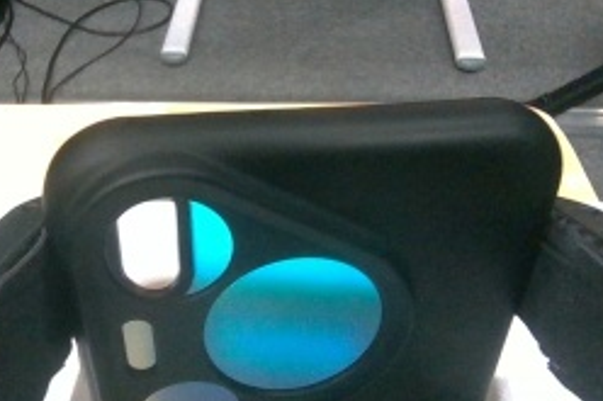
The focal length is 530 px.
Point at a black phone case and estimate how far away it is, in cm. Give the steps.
Position in the image: (302, 302)
Opposite edges: (75, 294), (524, 289)
Span in pixels = sqrt((524 - 75)**2 + (294 - 289)**2) = 449 px
Actual span ~ 7.2 cm
Depth = focal length * actual span / span in pixels = 530 * 7.2 / 449 = 8.5 cm
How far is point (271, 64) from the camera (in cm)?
137.7
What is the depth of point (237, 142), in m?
0.07
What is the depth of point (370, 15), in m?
1.49
